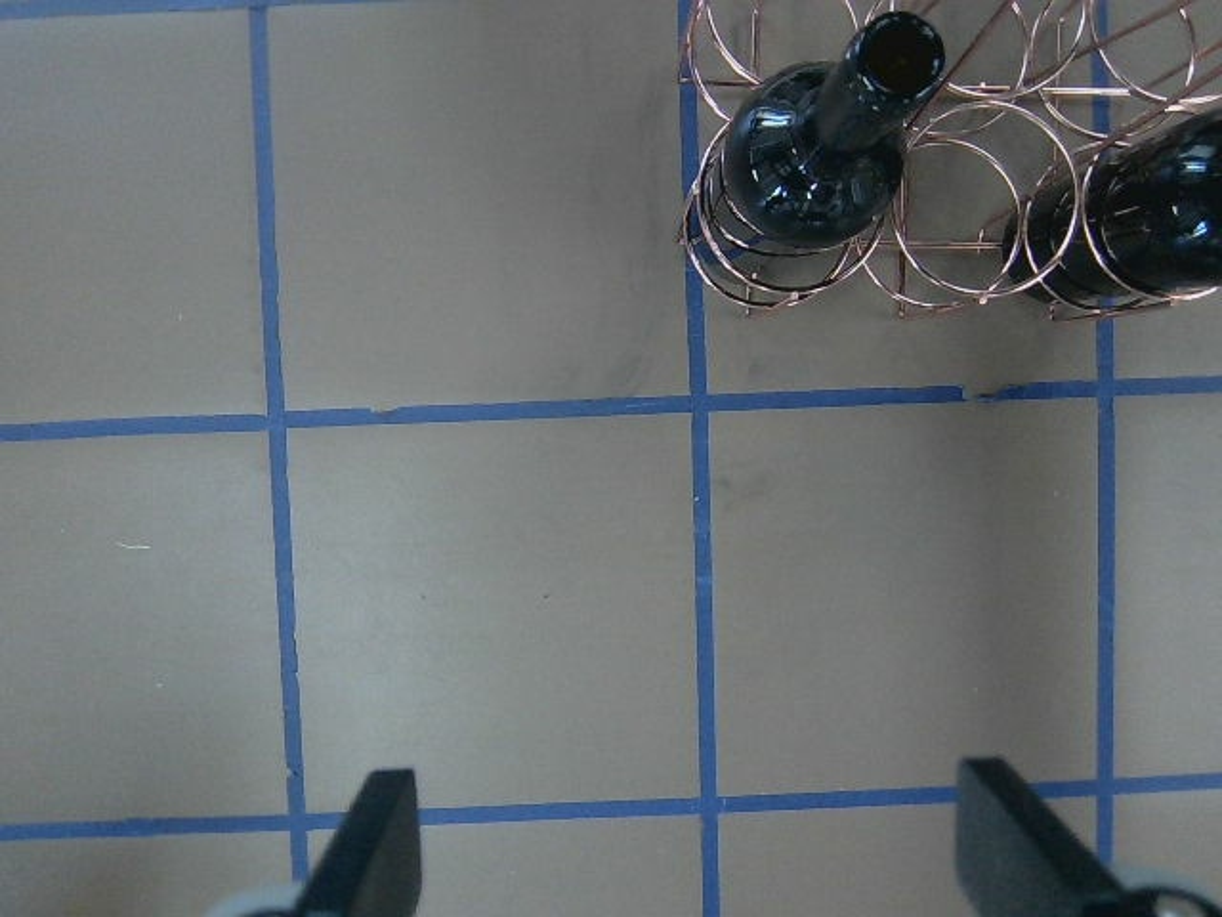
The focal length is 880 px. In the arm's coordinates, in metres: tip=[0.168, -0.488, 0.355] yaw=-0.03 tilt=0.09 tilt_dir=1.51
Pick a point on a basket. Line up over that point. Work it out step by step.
Basket: pixel (957, 268)
Spot straight below the gripper: (637, 556)
Gap right in the picture: about 0.187 m
Gap up in the picture: about 0.164 m
Picture right, in the arm's axes = (cos(yaw), sin(yaw)) = (cos(-0.03), sin(-0.03)) = (1.000, -0.030)
Picture up, in the arm's axes = (-sin(yaw), cos(yaw)) = (0.030, 1.000)
Move = gap right * picture right + gap up * picture up = 0.187 * (1.000, -0.030) + 0.164 * (0.030, 1.000) = (0.192, 0.158) m
Target = tip + move = (0.168, -0.488) + (0.192, 0.158) = (0.360, -0.330) m
Distance to move = sqrt(0.192^2 + 0.158^2) = 0.249 m
Lined up before moving (within 0.02 m)? 0.249 >= 0.02, so no
